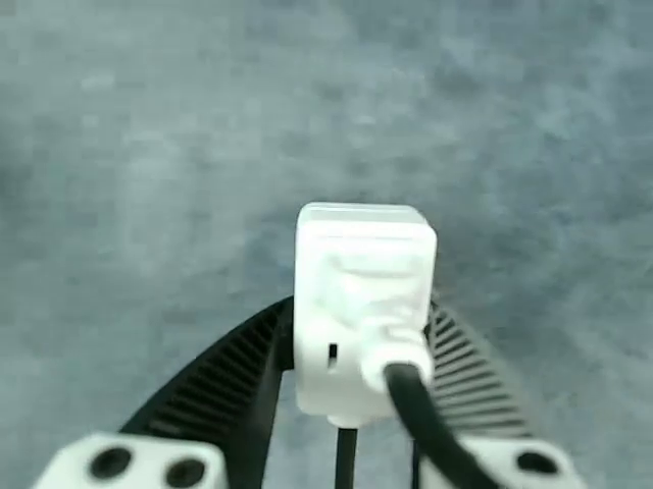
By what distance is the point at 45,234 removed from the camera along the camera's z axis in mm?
129

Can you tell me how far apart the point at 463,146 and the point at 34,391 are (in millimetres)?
154

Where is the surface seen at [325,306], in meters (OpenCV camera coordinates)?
(0.000, 0.014, 0.103)

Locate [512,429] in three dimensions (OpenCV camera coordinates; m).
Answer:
(0.032, 0.032, 0.080)

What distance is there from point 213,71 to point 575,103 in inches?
3.27

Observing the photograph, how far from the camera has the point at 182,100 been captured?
0.111 metres

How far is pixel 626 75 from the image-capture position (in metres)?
0.101

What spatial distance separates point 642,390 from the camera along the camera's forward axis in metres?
0.134

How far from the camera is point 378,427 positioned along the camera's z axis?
5.74 inches

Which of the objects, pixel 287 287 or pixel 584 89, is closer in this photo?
pixel 584 89

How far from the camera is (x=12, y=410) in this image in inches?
6.16

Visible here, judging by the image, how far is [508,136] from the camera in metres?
0.108

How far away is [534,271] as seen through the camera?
0.122 metres

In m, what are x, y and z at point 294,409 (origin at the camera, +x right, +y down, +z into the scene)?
(-0.010, 0.052, 0.146)

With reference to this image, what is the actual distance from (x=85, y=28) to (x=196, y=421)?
9.1 centimetres

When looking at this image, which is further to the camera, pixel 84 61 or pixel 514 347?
pixel 514 347

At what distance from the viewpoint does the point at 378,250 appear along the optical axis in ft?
0.321

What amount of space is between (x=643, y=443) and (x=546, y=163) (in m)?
0.098

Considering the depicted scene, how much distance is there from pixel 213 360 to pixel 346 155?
0.057m
